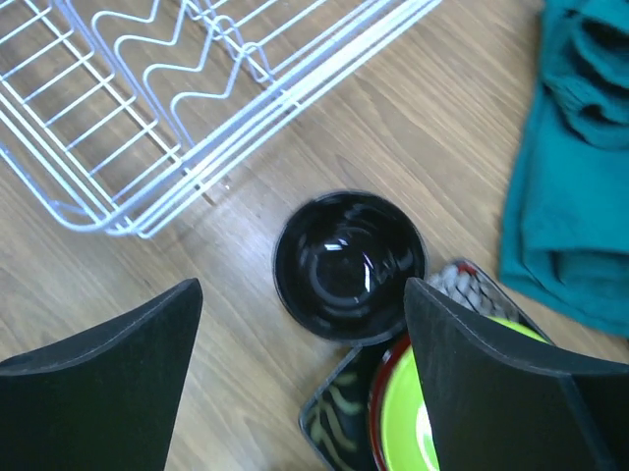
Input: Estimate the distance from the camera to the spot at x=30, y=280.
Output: approx. 313 millimeters
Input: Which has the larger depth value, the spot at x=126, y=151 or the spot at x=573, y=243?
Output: the spot at x=126, y=151
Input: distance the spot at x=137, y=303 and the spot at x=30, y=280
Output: approx. 89 millimeters
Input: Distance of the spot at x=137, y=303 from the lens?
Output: approx. 316 millimeters
